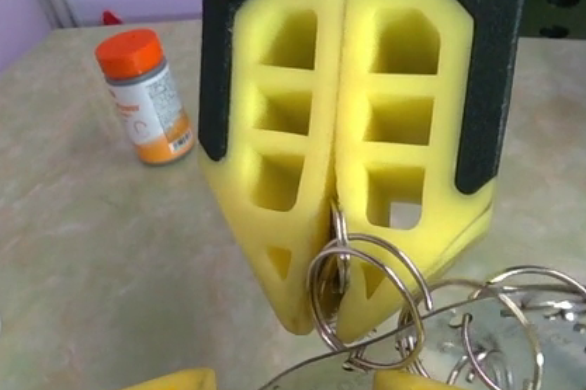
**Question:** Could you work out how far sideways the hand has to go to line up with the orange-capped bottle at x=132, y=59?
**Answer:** 12.8 cm left

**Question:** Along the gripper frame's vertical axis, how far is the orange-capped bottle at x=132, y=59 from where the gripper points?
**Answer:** 4.9 cm down

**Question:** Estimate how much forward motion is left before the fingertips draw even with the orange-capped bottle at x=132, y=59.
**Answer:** About 35.2 cm

